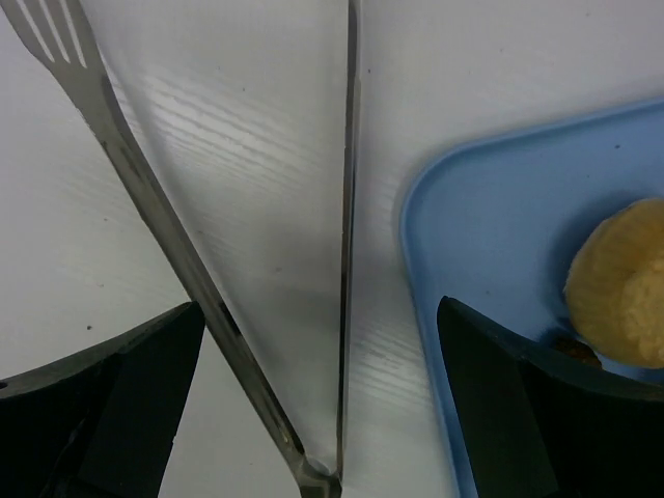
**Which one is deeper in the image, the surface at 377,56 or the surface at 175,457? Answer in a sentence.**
I think the surface at 175,457.

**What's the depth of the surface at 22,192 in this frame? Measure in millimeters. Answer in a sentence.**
I'd say 190 millimetres.

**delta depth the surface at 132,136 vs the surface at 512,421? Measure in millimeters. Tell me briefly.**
93 millimetres, approximately.

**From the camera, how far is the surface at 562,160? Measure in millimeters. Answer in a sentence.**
That's 172 millimetres.

